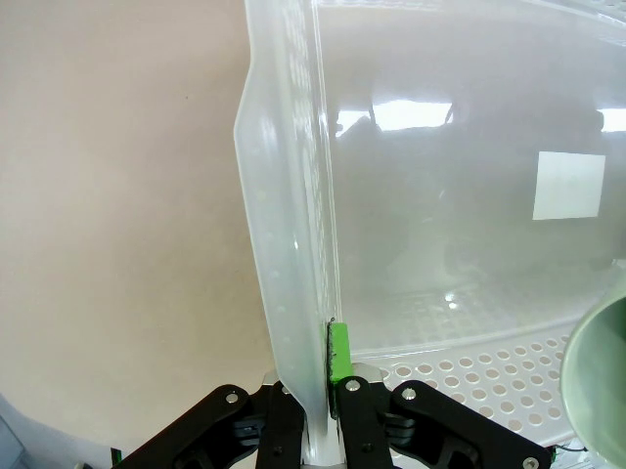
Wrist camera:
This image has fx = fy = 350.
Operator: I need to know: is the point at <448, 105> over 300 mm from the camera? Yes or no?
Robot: No.
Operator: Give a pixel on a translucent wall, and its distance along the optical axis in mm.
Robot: <289, 244>, 87 mm
